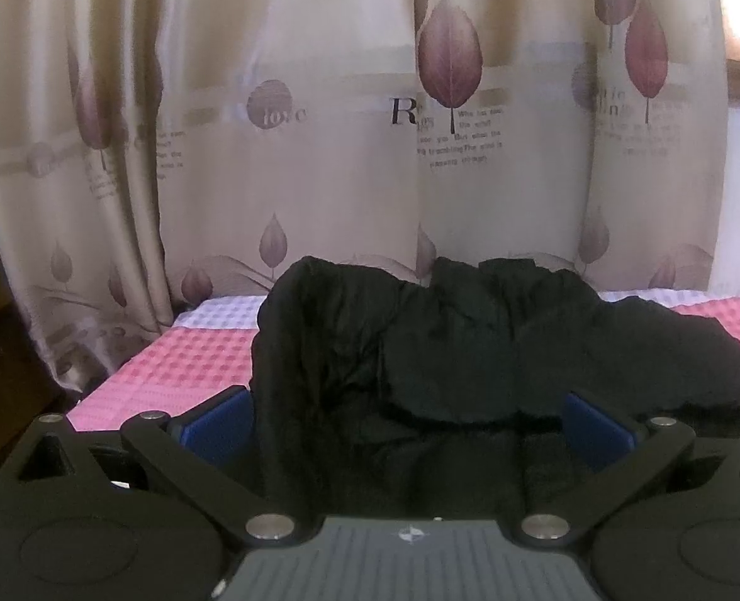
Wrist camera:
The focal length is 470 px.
### ok so the surface at (309, 156) and the large black garment at (479, 351), which one is further away from the camera in this shot
Reply in plain English.
The surface at (309, 156), I'd say.

### Locate the pink-checked bed with one point.
(189, 363)

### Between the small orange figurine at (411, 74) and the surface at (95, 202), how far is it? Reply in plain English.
There isn't a small orange figurine in this view.

### Where in the image can you see a beige leaf-print curtain?
(353, 79)

